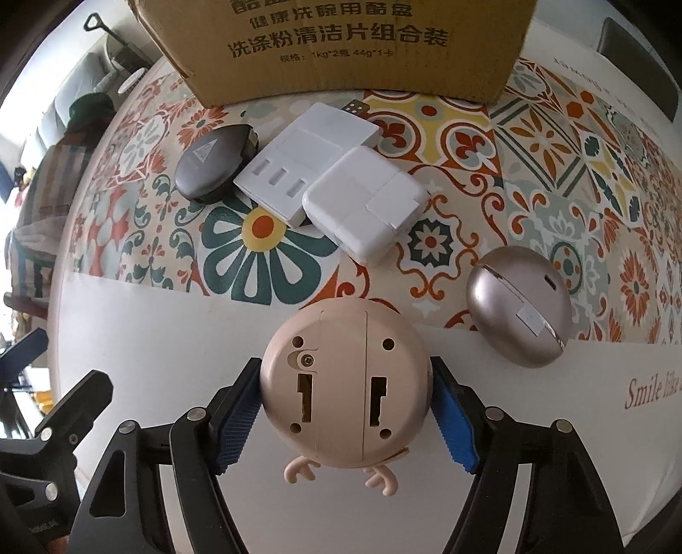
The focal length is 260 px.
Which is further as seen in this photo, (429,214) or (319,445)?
(429,214)

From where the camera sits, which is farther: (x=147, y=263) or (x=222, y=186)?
(x=147, y=263)

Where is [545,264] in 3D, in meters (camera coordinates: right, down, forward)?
(0.093, -0.014, 0.096)

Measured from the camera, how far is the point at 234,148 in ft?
0.406

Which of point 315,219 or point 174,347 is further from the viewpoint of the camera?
point 174,347

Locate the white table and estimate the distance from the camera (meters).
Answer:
(170, 333), 0.140 meters

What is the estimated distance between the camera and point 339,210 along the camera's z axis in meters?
0.106

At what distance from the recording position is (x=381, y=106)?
0.144 metres

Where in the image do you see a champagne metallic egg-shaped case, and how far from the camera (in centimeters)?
[517, 307], 9.2 centimeters

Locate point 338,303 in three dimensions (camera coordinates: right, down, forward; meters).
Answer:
(-0.002, 0.004, 0.099)

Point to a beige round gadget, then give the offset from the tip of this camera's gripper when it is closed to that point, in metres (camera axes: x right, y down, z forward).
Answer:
(345, 383), offset (-0.001, -0.005, -0.040)

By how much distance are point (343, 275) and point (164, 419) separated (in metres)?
0.156

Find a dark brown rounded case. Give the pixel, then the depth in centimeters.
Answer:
(212, 164), 12.3 centimeters

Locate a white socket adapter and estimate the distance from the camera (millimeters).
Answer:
(307,157), 125 millimeters

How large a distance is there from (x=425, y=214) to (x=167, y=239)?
16.7 cm

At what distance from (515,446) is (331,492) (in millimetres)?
108

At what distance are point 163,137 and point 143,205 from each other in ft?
0.255

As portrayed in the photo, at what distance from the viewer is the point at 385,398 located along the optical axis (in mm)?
87

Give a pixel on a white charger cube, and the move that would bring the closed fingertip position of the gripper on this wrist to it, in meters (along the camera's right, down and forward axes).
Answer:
(366, 204), offset (0.008, -0.073, -0.024)

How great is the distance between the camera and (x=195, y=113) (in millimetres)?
169

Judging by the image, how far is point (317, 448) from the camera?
0.278 feet

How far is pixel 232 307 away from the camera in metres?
0.137

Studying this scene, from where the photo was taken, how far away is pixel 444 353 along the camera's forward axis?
0.120 metres
